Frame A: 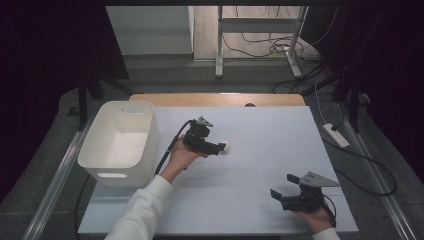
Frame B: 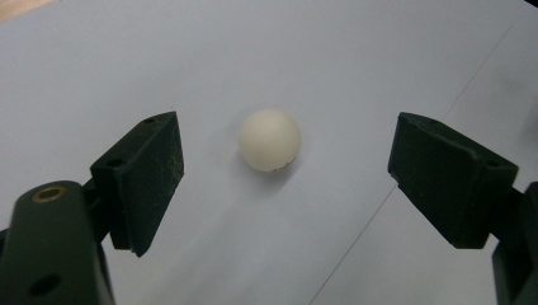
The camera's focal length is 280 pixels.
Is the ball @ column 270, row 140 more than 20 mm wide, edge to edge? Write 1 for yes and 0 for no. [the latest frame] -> 1
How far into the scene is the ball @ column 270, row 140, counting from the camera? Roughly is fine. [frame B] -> 161 mm.
